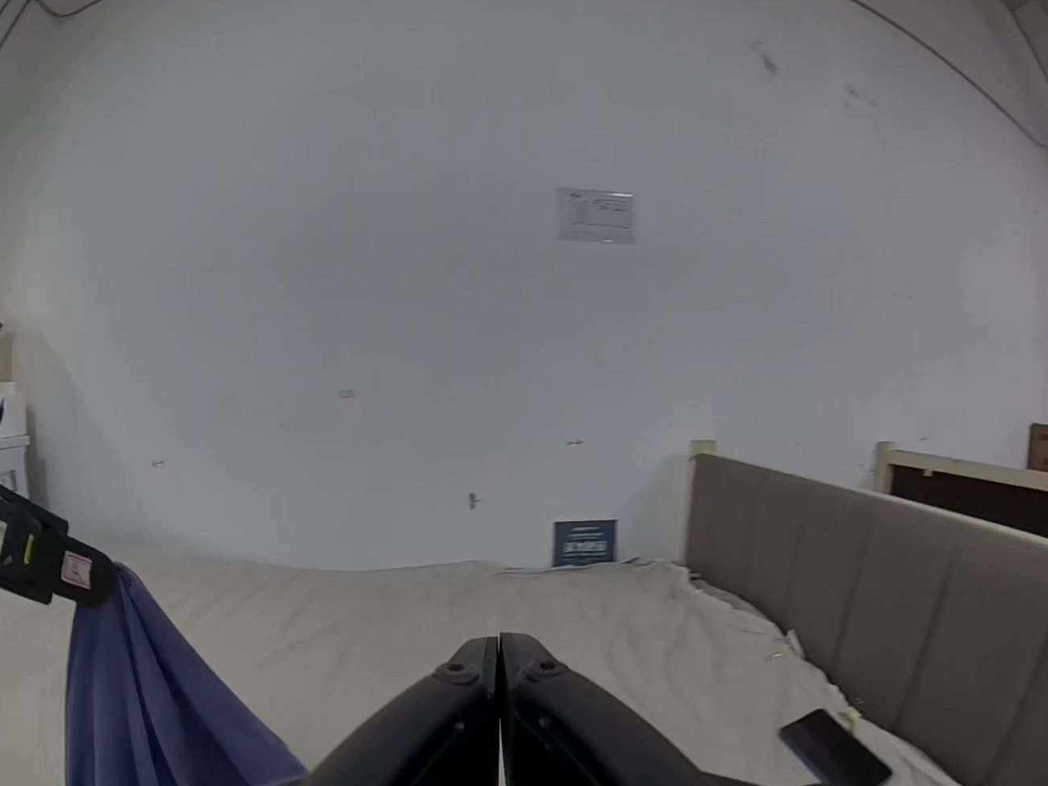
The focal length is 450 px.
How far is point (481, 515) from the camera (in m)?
1.21
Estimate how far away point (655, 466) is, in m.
1.23
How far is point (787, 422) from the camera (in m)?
1.25
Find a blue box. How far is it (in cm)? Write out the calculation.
Location: (580, 541)
Edge pixels: (554, 543), (615, 543)
Size in the image = 615 - 554 = 61 px
Physical size ~ 17.4 cm
Depth = focal length * physical size / size in the image = 450 * 17.4 / 61 = 128.4 cm
